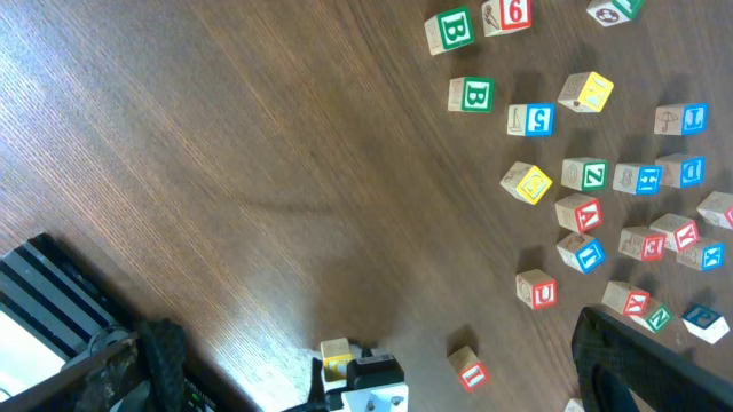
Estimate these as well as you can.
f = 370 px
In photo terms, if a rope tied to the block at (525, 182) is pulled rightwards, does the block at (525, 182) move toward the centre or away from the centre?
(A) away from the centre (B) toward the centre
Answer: (A) away from the centre
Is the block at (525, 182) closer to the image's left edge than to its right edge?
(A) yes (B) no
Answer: (B) no
